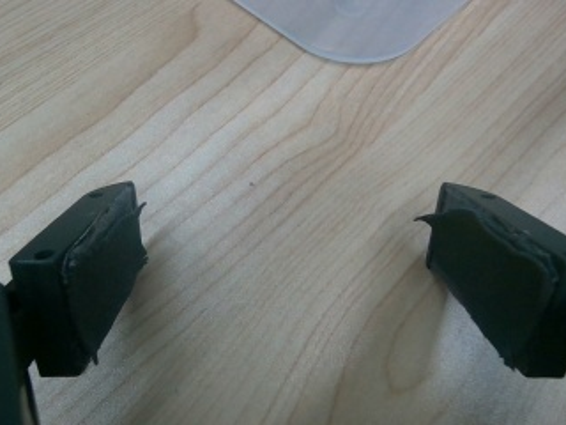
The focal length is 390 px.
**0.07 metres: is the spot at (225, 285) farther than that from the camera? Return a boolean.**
True

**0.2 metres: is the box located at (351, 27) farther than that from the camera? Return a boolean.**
False

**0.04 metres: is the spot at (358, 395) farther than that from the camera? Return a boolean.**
True

